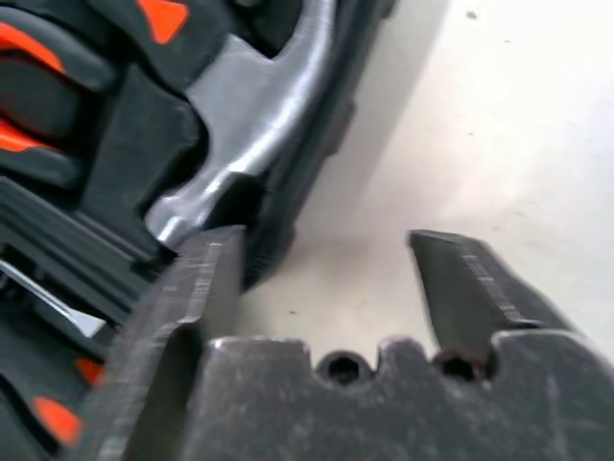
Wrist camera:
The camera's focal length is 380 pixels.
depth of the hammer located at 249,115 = 10.5 cm.
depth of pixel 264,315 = 13.6 cm.
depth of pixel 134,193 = 12.2 cm.
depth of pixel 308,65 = 10.0 cm.
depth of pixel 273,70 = 10.2 cm.
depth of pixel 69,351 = 13.8 cm.
